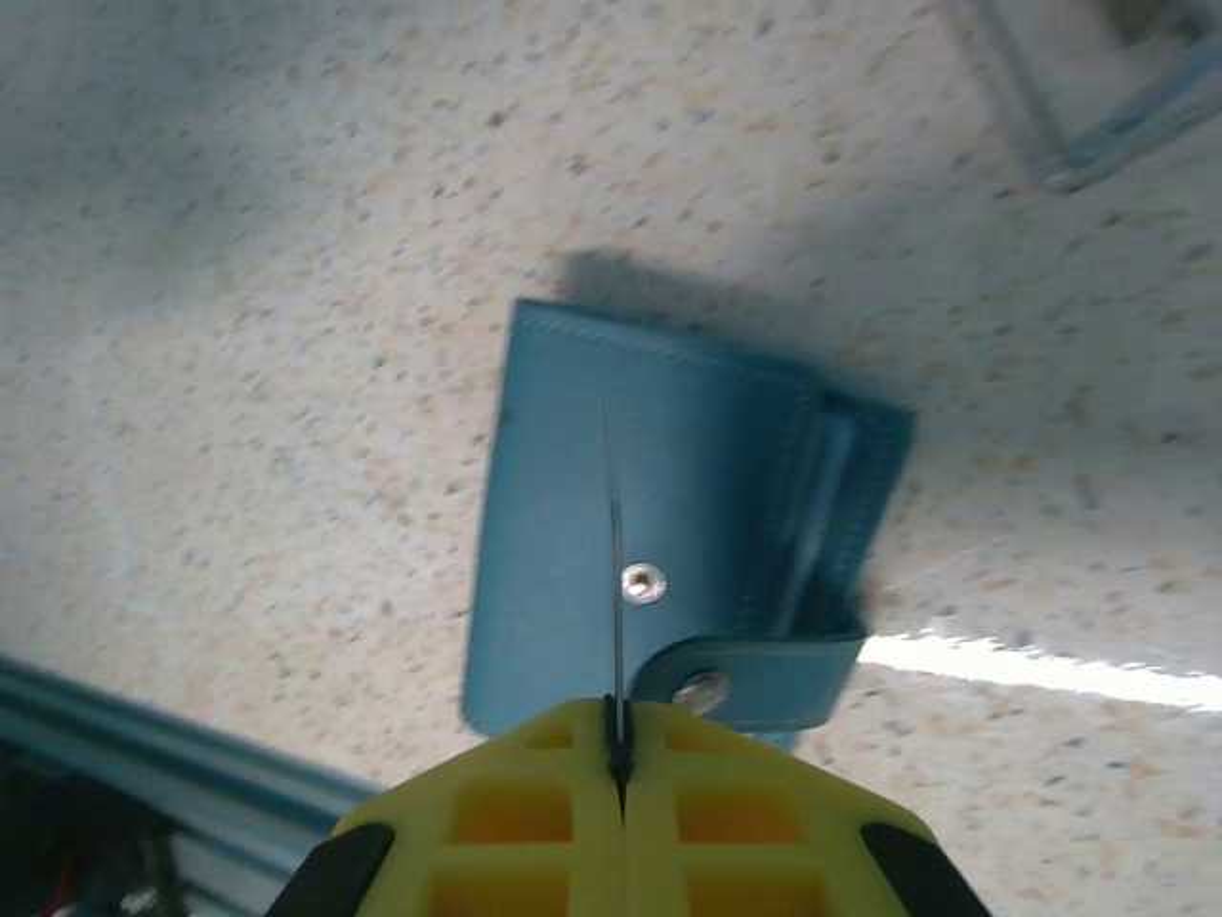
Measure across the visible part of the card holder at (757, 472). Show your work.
Real size ≈ 8.2 cm
Opposite edges: (484, 513), (860, 570)
Size in the image = √((860 - 484)² + (570 - 513)²) = 380 px
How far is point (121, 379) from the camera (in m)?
0.266
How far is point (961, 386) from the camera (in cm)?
13.3
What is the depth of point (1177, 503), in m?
0.121
